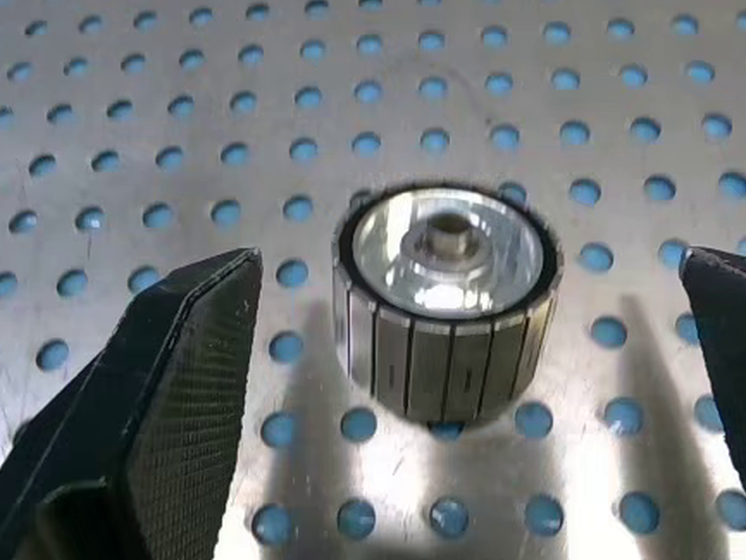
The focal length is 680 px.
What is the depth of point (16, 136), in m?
0.168
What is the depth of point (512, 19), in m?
0.178
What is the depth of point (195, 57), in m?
0.181
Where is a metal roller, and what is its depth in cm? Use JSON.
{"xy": [445, 267], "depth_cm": 10.8}
